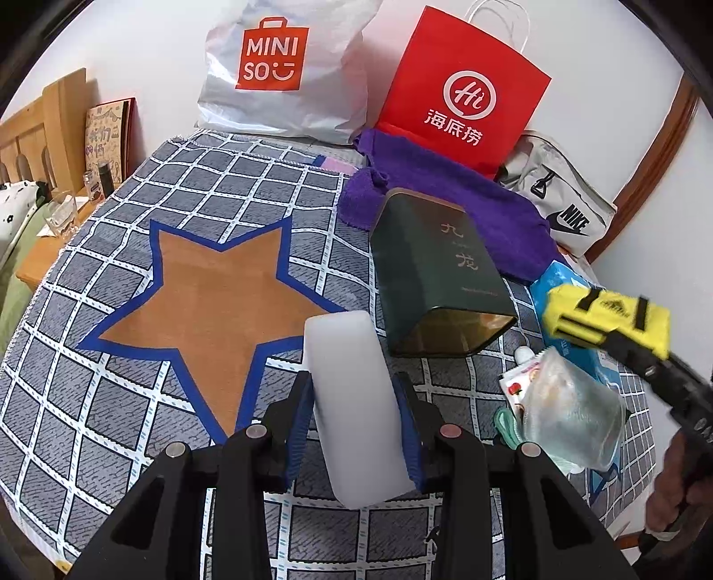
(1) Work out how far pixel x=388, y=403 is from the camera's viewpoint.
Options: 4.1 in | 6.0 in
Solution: 4.1 in
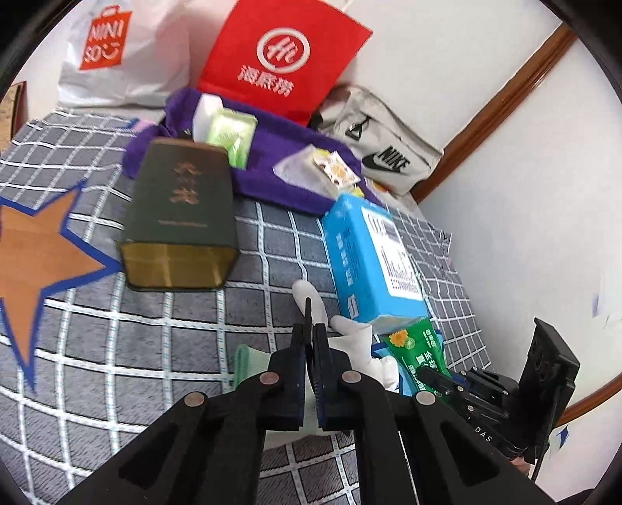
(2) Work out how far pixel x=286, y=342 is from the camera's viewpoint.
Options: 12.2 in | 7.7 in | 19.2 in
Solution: 7.7 in
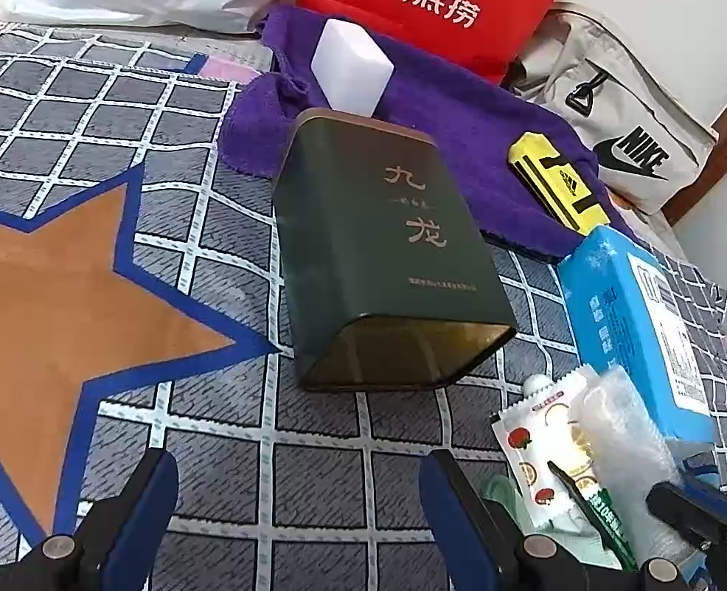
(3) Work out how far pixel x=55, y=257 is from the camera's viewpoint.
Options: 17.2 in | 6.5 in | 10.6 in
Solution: 6.5 in
